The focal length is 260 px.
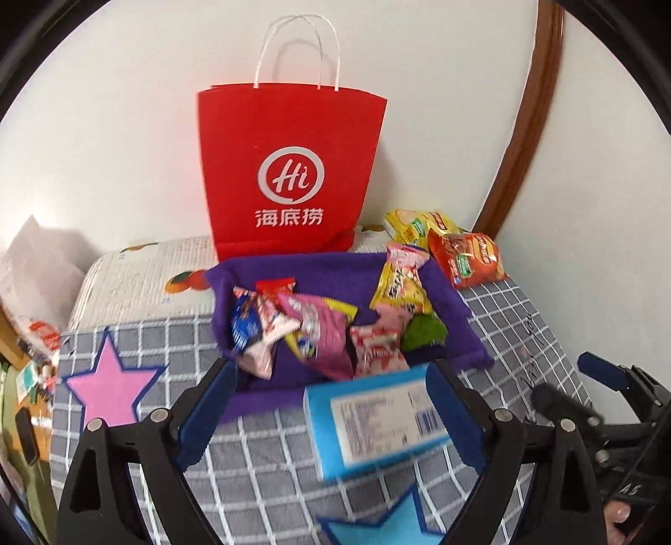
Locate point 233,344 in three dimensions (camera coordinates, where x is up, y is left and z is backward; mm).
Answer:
(-60, 109, -270)

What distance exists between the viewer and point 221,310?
295 millimetres

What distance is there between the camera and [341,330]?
280 mm

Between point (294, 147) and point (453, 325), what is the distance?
32.6 cm

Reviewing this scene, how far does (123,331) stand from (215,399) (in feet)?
1.010

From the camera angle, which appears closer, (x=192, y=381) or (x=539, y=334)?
(x=192, y=381)

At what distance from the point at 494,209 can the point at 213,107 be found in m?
0.710

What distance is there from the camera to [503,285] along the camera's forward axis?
1.545 ft

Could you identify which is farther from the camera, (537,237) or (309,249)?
(537,237)

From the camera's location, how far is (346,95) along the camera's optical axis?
0.772 ft

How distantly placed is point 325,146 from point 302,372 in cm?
27.3

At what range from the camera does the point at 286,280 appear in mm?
364

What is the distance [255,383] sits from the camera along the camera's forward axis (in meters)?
0.268

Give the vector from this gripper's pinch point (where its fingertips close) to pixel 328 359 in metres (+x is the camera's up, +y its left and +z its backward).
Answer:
(-0.037, 0.002, -0.132)

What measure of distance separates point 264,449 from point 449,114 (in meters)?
0.634

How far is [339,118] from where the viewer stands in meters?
0.256

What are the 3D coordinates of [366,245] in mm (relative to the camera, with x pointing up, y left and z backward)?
(87, -69, -486)

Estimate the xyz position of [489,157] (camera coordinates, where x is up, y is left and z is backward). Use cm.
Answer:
(34.0, -40.3, -49.9)

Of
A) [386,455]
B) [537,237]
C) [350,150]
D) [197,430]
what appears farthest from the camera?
[537,237]

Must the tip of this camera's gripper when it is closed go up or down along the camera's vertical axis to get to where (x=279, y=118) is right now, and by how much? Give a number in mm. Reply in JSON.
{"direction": "up", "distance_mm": 227}

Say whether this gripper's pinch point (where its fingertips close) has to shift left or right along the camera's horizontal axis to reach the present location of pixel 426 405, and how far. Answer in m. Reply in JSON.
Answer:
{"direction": "right", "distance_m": 0.095}

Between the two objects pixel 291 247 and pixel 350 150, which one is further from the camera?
pixel 291 247

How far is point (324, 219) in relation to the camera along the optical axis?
368mm

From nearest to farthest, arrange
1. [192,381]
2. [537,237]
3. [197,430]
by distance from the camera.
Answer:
[197,430]
[192,381]
[537,237]

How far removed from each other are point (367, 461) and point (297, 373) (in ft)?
0.438

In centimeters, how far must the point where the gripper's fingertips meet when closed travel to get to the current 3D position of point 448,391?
6.3

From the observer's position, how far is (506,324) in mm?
393
